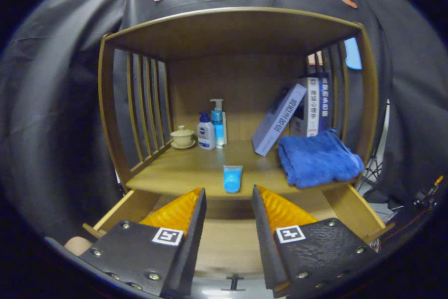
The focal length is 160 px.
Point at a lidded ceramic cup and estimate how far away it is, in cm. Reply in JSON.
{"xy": [182, 136], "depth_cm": 54.3}
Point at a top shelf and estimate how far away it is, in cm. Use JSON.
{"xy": [231, 29], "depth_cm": 31.9}
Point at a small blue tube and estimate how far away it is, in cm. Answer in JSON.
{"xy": [232, 178], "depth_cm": 29.4}
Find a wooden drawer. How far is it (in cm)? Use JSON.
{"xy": [350, 212], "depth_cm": 24.1}
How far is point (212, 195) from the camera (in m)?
0.290
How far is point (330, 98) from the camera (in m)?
0.396
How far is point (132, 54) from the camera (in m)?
0.354
